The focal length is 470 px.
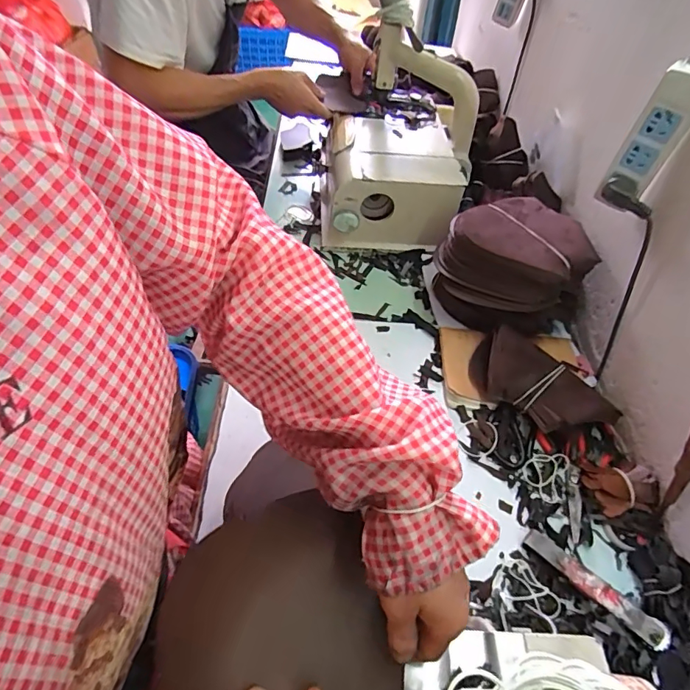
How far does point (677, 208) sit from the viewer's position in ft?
1.90

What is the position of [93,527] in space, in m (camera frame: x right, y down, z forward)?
(-0.126, 0.091, 0.237)

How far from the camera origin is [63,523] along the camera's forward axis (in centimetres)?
21.9

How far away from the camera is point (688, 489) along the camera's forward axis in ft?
1.73

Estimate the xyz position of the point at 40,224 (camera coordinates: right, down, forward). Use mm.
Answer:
(-132, -52, 202)

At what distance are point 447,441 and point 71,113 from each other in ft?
0.90

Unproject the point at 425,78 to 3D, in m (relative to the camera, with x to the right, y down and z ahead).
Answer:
(0.145, -0.482, 0.829)

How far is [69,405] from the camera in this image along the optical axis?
21.8 centimetres

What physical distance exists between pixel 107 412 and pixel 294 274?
0.499 ft

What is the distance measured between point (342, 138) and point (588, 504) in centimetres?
71.7

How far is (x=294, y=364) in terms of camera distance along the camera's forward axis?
32.7cm

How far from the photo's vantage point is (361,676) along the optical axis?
1.098 ft

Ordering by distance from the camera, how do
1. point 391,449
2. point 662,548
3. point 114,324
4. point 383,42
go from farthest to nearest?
point 383,42, point 662,548, point 391,449, point 114,324

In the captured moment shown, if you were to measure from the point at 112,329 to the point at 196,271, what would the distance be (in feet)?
0.23

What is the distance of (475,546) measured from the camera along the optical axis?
1.024 ft

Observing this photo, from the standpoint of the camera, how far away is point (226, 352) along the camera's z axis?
340 mm

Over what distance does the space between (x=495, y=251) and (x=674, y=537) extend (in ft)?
1.33

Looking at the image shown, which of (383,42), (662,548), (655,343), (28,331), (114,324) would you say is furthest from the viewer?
(383,42)

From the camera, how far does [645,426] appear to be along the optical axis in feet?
1.99

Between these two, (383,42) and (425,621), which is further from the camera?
(383,42)

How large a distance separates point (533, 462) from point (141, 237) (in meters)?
0.54

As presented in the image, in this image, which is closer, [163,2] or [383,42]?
[163,2]

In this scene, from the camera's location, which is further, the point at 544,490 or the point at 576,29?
the point at 576,29
